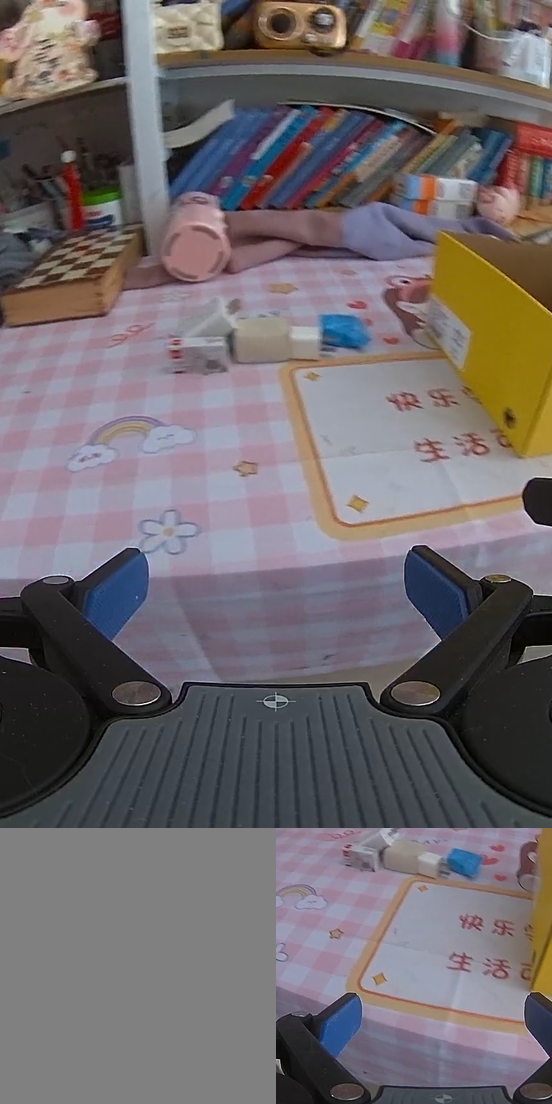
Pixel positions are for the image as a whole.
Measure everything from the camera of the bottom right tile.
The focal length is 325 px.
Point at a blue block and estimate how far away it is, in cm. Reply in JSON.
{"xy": [463, 862], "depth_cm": 44.3}
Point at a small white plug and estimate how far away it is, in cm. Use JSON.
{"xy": [430, 864], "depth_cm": 42.8}
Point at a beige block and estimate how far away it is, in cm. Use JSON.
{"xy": [403, 856], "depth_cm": 43.9}
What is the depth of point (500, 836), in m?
0.554
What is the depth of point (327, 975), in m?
0.307
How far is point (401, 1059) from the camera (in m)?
0.296
